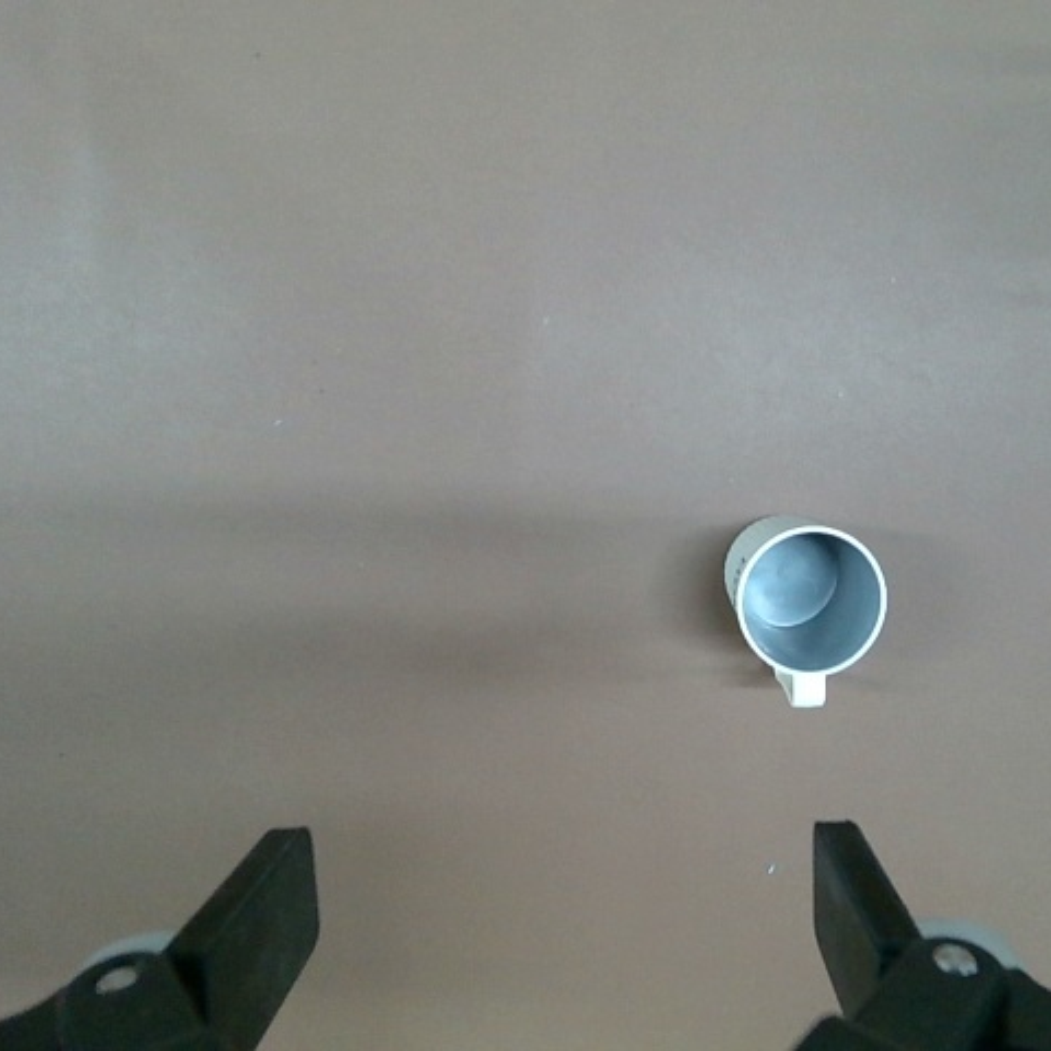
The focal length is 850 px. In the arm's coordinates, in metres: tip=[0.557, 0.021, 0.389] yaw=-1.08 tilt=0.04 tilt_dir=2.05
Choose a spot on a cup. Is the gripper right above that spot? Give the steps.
Cup: at (804, 585)
Going straight down, the gripper lands at: (624, 550)
Error right in the image ≈ 0.117 m
Error up in the image ≈ -0.024 m
Image right, in the arm's axes = (cos(yaw), sin(yaw)) = (cos(-1.08), sin(-1.08)) = (0.471, -0.882)
Image up, in the arm's axes = (-sin(yaw), cos(yaw)) = (0.882, 0.471)
Move = error right * image right + error up * image up = 0.117 * (0.471, -0.882) + (-0.024) * (0.882, 0.471) = (0.034, -0.114) m
Goal = tip + move = (0.557, 0.021) + (0.034, -0.114) = (0.591, -0.093) m
Distance to move = sqrt(0.034^2 + (-0.114)^2) = 0.119 m
Lined up (within 0.02 m)? 0.119 >= 0.02, so no
